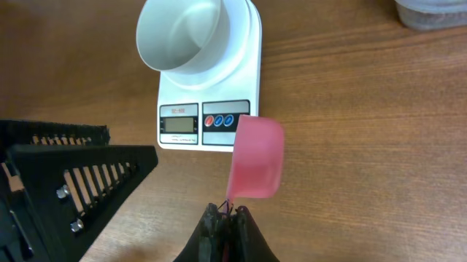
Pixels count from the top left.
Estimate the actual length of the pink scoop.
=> approx. 3.7 centimeters
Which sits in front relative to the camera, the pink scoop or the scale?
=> the pink scoop
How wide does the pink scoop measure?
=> approx. 2.3 centimeters
